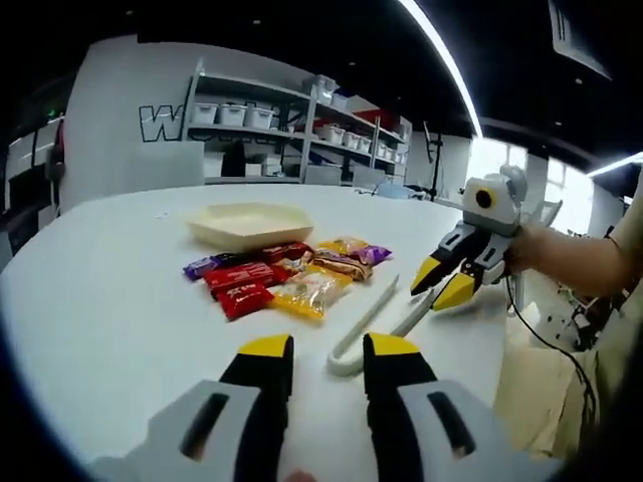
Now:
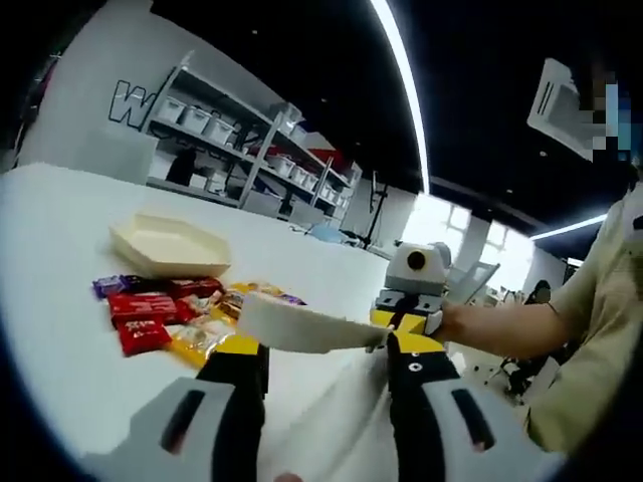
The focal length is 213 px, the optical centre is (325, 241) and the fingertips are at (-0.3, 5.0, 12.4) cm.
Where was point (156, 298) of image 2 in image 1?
[251, 266]
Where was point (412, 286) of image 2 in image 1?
[484, 222]
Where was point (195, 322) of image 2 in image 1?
[293, 280]
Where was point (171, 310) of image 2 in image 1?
[268, 273]
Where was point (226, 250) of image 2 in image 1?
[305, 216]
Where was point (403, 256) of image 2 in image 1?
[471, 193]
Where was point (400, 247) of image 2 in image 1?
[466, 191]
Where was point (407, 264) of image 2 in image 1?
[476, 201]
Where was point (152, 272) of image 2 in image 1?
[241, 247]
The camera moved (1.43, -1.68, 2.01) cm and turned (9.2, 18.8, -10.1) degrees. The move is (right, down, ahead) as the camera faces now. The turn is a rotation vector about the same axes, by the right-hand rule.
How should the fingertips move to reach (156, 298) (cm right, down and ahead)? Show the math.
Same point in image 1: (251, 266)
Lens distortion: too large to triangulate
Depth ≈ 14.4 cm
Right of the camera ≈ -15.6 cm
Down from the camera ≈ 5.3 cm
From the fingertips = (right, down, depth) - fingertips = (-15.6, 5.3, 14.4) - (-0.3, 5.0, 12.4) = (-15.3, 0.3, 2.0) cm
Between the fingers? no
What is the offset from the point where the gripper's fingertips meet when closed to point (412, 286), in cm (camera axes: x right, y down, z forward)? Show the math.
Same point in image 1: (484, 222)
Lens distortion: too large to triangulate
Depth ≈ 24.4 cm
Right of the camera ≈ 10.8 cm
Down from the camera ≈ 5.6 cm
From the fingertips = (right, down, depth) - fingertips = (10.8, 5.6, 24.4) - (-0.3, 5.0, 12.4) = (11.1, 0.6, 12.0) cm
Between the fingers? no
